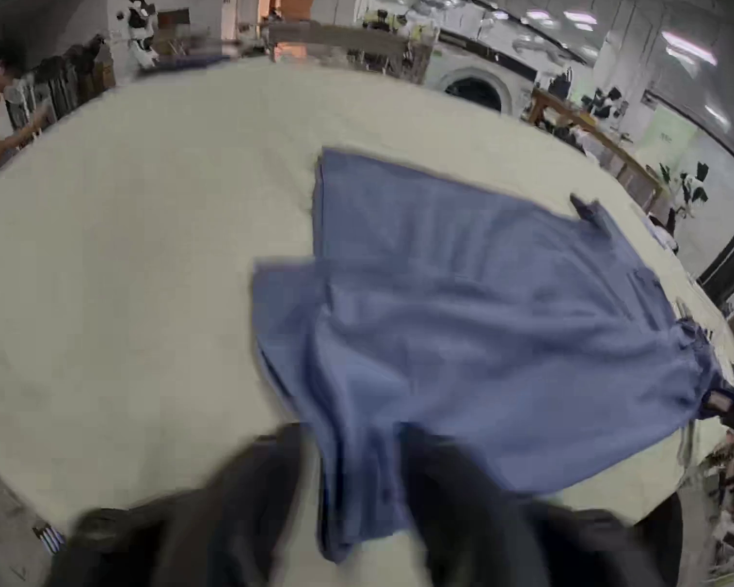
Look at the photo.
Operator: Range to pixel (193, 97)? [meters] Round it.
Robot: About 0.36 m.
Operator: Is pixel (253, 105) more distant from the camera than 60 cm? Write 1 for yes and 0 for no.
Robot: 0
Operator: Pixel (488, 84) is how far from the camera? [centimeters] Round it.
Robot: About 112 cm.
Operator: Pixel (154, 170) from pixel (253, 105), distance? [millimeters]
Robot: About 220 mm.
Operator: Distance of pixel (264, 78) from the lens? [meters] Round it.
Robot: About 0.49 m.
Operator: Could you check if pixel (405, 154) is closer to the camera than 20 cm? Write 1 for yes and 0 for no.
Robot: 0
